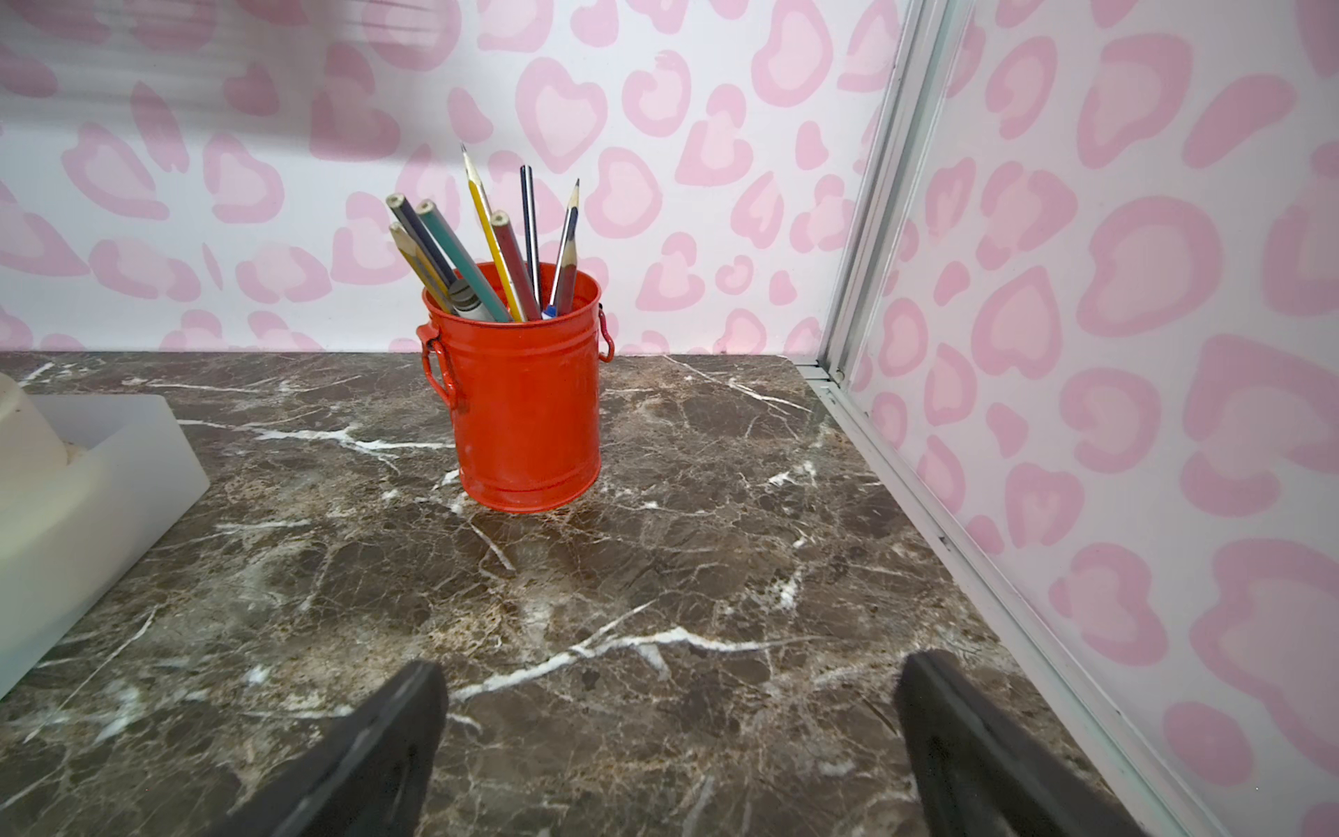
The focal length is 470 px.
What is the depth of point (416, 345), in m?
0.47
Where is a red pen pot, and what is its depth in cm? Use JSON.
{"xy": [518, 388], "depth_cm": 24.4}
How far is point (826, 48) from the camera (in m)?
0.40
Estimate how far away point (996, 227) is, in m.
0.35
